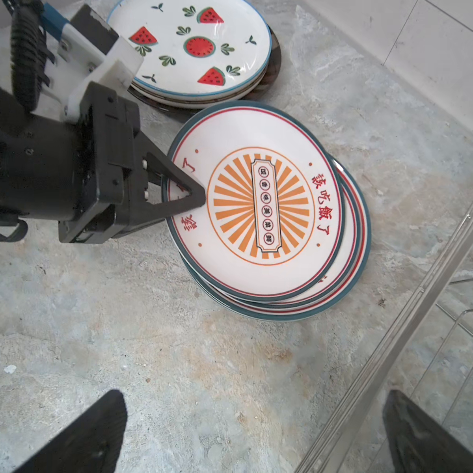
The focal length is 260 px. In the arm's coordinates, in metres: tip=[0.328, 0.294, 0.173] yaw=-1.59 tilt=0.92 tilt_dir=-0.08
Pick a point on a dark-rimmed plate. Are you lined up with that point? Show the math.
Dark-rimmed plate: at (275, 57)
Going straight down, the gripper lands at: (229, 398)
Error right in the image ≈ 0.052 m
Error up in the image ≈ 0.384 m
Image right, in the arm's axes = (cos(yaw), sin(yaw)) = (cos(-1.59), sin(-1.59)) = (-0.019, -1.000)
Image up, in the arm's axes = (-sin(yaw), cos(yaw)) = (1.000, -0.019)
Move = error right × image right + error up × image up = 0.052 × (-0.019, -1.000) + 0.384 × (1.000, -0.019) = (0.383, -0.059) m
Goal = tip + move = (0.328, 0.294) + (0.383, -0.059) = (0.711, 0.235) m
Distance to move = √(0.383² + (-0.059)²) = 0.388 m
Lined up (within 0.02 m)? 0.388 ≥ 0.02, so no
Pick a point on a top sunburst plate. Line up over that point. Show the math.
Top sunburst plate: at (261, 205)
Going straight down, the gripper lands at: (229, 398)
Error right in the image ≈ 0.026 m
Error up in the image ≈ 0.160 m
Image right, in the arm's axes = (cos(yaw), sin(yaw)) = (cos(-1.59), sin(-1.59)) = (-0.019, -1.000)
Image up, in the arm's axes = (-sin(yaw), cos(yaw)) = (1.000, -0.019)
Move = error right × image right + error up × image up = 0.026 × (-0.019, -1.000) + 0.160 × (1.000, -0.019) = (0.160, -0.029) m
Goal = tip + move = (0.328, 0.294) + (0.160, -0.029) = (0.488, 0.265) m
Distance to move = √(0.160² + (-0.029)²) = 0.163 m
Lined up before the move (within 0.02 m)? 0.163 ≥ 0.02, so no
